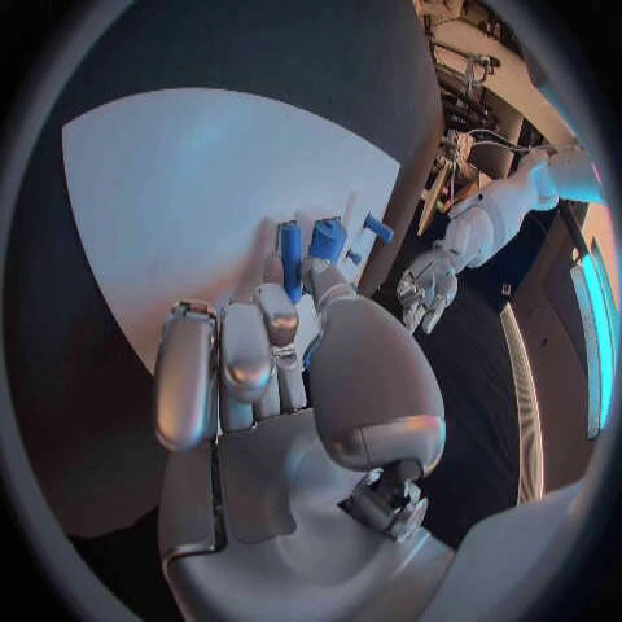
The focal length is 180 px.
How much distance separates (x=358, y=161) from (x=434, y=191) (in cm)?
164.8

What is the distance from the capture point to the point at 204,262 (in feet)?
0.34

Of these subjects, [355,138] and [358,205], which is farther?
[358,205]

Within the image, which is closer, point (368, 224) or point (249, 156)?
point (249, 156)

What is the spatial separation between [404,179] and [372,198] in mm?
175

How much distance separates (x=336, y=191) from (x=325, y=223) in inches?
1.80

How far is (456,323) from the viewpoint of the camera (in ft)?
4.23

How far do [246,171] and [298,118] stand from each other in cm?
5.1

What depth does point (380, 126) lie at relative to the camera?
16.4cm

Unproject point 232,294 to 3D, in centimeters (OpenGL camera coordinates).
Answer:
(-6.3, 1.0, -13.8)

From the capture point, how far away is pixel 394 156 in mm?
228

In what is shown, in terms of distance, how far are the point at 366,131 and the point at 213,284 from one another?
0.20 metres

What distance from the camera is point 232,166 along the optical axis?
0.281 ft

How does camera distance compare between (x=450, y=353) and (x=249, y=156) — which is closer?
(x=249, y=156)

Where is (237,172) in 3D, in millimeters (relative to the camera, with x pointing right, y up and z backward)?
(-43, 68, -90)

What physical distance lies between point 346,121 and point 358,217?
0.12 meters

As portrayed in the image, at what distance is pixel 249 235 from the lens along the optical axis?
12.2cm

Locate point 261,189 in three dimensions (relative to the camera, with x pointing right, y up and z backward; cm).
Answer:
(-3.3, 6.8, -10.9)

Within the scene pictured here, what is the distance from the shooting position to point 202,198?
83 millimetres

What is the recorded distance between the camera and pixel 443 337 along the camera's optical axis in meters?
1.16

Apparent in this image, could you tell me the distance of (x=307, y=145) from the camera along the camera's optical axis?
11.5 cm

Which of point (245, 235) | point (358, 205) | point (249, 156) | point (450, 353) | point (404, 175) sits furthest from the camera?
point (450, 353)

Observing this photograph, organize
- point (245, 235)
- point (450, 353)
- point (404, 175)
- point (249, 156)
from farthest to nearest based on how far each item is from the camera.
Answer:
point (450, 353) > point (404, 175) > point (245, 235) > point (249, 156)
